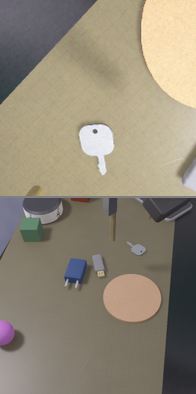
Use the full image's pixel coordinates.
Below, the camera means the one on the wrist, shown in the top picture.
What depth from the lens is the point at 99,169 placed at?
0.200m

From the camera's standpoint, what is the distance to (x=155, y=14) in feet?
0.533

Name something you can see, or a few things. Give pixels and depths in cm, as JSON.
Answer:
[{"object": "key", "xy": [98, 142], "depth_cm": 19.0}]

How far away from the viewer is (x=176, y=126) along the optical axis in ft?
0.588

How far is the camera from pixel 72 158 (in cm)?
20.2

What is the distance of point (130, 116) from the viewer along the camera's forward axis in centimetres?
18.4

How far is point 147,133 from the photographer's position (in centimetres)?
18.5
